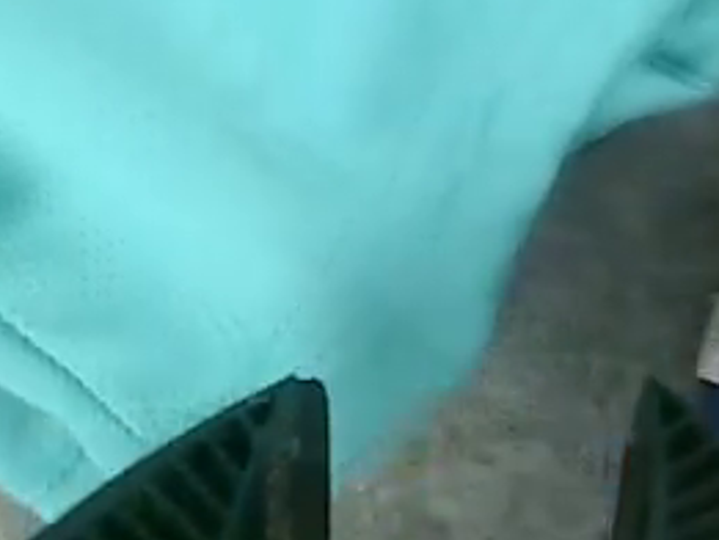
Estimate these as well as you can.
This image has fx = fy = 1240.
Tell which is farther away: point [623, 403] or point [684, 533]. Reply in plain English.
Given point [623, 403] and point [684, 533], the farther one from the lens is point [623, 403].
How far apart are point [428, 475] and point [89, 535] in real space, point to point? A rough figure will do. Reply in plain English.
Point [428, 475] and point [89, 535] are 4 inches apart.
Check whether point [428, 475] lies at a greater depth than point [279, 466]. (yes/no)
Yes
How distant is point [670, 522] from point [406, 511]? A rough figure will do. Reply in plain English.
As the crow flies, point [406, 511] to point [670, 522] is 4 inches.
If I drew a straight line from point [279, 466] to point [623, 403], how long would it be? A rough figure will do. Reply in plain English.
In the real scene, point [279, 466] and point [623, 403] are separated by 4 inches, point to point.
